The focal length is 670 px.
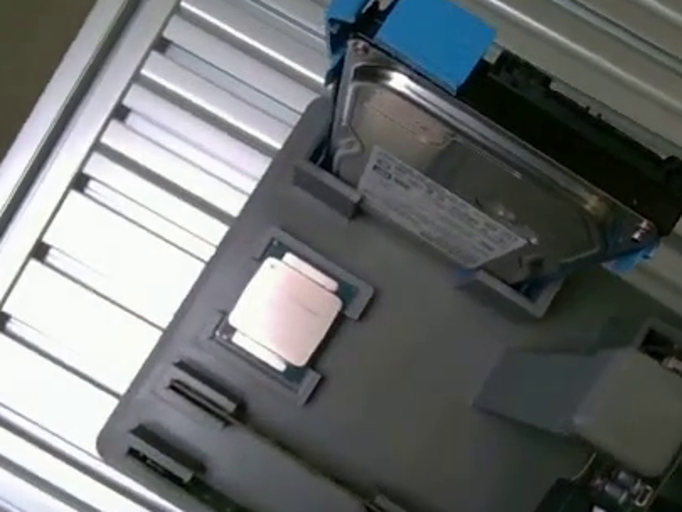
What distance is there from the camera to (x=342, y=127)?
239 mm

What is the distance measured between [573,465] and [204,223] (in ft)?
0.705

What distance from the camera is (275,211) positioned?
0.325 m

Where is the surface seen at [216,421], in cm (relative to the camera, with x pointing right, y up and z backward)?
(-5.5, -7.4, -28.8)

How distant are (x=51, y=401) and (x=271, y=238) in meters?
0.136

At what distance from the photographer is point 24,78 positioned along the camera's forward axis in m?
1.254

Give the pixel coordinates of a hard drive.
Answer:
(475, 194)

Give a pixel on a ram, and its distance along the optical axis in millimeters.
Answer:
[250,509], 303 millimeters

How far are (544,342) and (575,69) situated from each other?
14.2 centimetres

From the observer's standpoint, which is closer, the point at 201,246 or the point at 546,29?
the point at 201,246

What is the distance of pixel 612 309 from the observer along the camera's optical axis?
1.077 ft

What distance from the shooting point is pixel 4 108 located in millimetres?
1244

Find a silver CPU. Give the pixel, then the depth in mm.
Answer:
[283,309], 304 mm

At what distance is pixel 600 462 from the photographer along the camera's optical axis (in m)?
0.269

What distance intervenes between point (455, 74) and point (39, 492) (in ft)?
0.898

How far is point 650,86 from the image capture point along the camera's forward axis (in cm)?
35.6

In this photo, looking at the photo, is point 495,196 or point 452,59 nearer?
point 452,59

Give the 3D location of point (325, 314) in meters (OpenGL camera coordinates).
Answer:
(-0.007, -0.027, -0.305)

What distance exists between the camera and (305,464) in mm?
302

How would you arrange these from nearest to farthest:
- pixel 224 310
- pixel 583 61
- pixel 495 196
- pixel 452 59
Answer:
pixel 452 59
pixel 495 196
pixel 224 310
pixel 583 61
